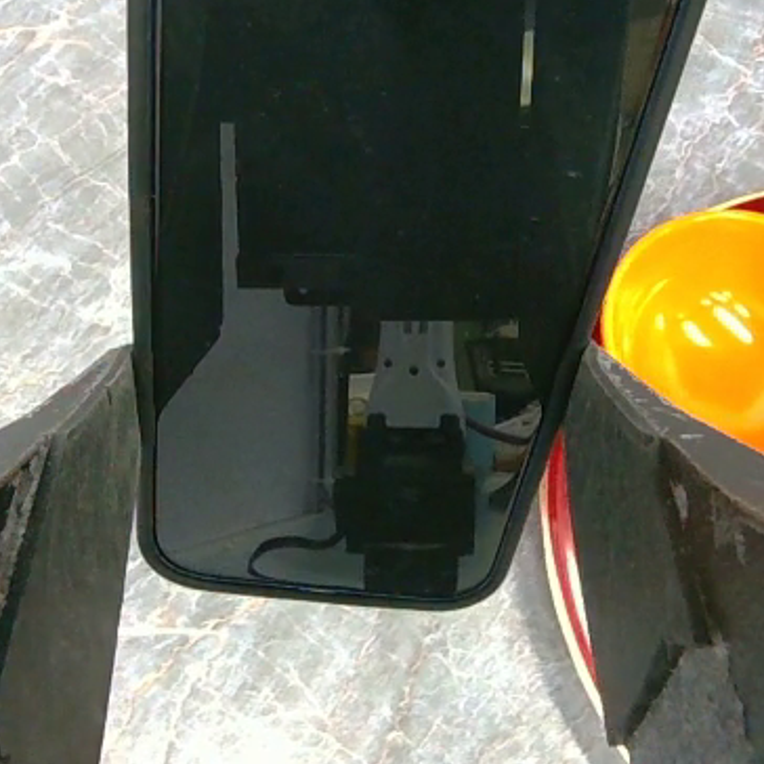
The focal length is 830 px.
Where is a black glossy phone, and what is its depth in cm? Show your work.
Location: (391, 156)
Endpoints: (131, 161), (633, 211)
Span in the image = √((633 − 131)² + (211 − 161)²) = 504 px
Physical span ≈ 7.3 cm
Distance = focal length × physical span ÷ span in the image = 830 × 7.3 ÷ 504 = 12.0 cm
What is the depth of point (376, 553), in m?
0.161
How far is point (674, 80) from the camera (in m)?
0.112
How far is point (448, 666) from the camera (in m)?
0.321
